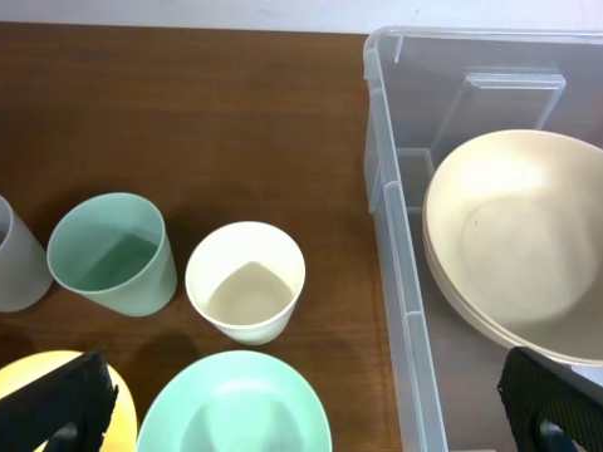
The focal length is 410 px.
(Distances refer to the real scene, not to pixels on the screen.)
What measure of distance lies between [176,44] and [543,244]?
18.90 inches

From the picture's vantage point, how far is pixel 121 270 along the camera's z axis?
350 millimetres

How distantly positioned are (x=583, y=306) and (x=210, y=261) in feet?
0.997

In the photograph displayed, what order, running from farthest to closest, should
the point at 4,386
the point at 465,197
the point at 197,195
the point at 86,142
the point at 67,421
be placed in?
the point at 86,142
the point at 197,195
the point at 465,197
the point at 4,386
the point at 67,421

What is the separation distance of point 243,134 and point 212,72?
110mm

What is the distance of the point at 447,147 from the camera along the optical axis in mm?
414

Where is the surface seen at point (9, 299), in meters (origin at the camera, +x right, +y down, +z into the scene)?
(-0.223, 0.056, 0.314)

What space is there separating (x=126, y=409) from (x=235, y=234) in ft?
0.453

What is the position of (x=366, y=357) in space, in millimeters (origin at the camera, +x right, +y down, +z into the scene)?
(52, 105, 326)

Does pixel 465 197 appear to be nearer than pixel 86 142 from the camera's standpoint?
Yes

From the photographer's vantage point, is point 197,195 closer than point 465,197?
No

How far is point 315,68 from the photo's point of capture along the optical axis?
19.81 inches

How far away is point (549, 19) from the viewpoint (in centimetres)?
51.6

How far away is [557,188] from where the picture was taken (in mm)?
368

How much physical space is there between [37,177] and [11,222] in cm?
15.0

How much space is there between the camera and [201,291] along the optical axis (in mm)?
287

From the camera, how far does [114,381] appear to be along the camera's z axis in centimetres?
27.4

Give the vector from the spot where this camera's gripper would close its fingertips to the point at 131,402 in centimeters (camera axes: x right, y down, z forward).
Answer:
(-11.2, 8.1, 17.1)

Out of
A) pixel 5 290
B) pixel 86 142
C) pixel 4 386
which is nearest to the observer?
pixel 4 386

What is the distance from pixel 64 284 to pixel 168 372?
0.105 metres

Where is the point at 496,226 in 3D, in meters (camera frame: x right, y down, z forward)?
(0.185, 0.001, 0.381)

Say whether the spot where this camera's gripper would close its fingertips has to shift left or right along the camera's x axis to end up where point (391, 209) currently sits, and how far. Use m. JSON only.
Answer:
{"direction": "right", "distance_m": 0.051}

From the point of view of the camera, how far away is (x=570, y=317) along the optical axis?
0.326m

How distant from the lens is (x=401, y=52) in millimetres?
326

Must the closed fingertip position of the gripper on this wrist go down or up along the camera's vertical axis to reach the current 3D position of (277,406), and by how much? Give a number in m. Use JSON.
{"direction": "down", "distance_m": 0.099}

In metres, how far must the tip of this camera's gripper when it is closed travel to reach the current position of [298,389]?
0.199

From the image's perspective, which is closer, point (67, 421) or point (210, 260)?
point (67, 421)
